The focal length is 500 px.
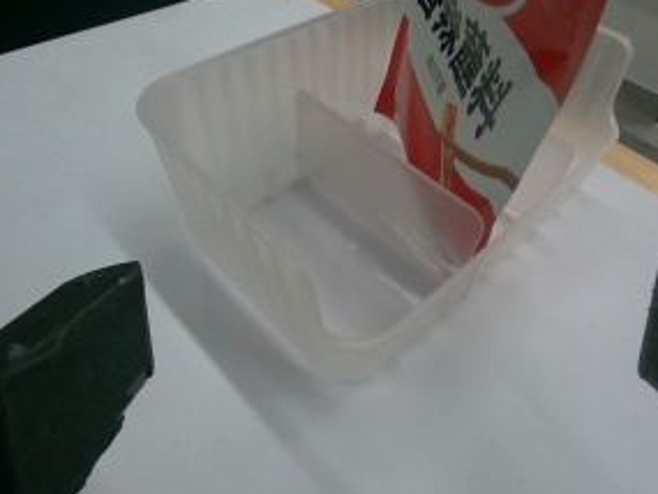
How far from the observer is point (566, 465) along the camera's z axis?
0.207 metres

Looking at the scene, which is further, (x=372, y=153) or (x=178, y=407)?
(x=372, y=153)

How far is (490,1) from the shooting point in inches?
7.37

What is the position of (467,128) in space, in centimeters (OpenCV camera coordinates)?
(5.8, -4.9, 20.6)

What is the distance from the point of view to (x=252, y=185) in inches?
11.48

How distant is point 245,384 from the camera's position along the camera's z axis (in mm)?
230

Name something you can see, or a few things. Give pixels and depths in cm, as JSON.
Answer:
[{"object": "translucent white plastic bin", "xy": [347, 236], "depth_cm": 28.6}, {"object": "red-and-white pouch", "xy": [490, 81], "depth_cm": 19.2}, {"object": "flat divider", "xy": [386, 197], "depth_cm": 25.8}]

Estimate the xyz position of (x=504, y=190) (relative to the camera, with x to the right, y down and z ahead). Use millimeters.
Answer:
(70, -22, 196)

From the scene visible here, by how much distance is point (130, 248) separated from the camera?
0.920 ft

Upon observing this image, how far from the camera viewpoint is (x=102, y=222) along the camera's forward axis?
29.2 centimetres

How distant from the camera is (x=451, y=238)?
0.235m

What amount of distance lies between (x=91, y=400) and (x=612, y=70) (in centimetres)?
30.2

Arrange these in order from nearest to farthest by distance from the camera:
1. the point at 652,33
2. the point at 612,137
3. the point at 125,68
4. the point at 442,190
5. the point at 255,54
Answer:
the point at 442,190, the point at 255,54, the point at 612,137, the point at 125,68, the point at 652,33

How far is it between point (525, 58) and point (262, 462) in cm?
18.5

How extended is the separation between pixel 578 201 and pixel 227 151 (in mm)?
216

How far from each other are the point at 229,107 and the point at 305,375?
5.35 inches

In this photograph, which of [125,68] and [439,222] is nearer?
[439,222]

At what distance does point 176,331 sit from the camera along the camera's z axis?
24.7 centimetres
